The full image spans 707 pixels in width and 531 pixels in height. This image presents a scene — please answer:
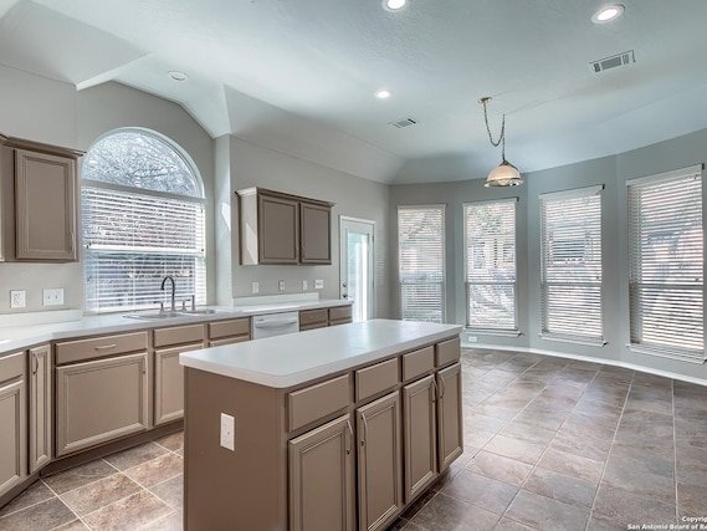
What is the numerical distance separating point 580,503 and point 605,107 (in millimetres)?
4089

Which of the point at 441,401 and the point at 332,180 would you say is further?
the point at 332,180

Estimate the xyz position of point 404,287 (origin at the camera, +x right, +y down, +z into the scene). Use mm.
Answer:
(865, 383, 6857)

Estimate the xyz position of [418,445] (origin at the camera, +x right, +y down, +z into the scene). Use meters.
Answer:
(0.35, 0.98, 2.18)

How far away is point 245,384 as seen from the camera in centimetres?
155

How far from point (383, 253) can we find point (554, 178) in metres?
2.78

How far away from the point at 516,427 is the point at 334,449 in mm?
2328

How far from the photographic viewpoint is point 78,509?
2.17 metres

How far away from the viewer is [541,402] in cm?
400

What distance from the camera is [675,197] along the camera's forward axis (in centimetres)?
476

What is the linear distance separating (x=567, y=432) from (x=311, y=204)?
348cm

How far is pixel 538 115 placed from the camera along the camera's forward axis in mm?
4628

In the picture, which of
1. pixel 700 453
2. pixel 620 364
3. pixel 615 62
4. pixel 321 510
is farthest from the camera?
pixel 620 364

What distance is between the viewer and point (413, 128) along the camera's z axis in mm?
5029

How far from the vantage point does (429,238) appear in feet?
22.3

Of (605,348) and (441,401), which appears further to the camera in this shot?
(605,348)

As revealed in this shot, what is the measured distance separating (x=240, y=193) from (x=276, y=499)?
3.46 metres

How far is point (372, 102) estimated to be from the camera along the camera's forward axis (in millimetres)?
4196

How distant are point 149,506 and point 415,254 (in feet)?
17.6

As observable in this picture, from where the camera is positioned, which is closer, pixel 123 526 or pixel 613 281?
pixel 123 526

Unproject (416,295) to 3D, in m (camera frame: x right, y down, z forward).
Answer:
(1.07, 0.51, 6.83)

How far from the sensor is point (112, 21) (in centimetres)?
272

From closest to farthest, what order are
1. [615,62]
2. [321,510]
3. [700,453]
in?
[321,510] < [700,453] < [615,62]
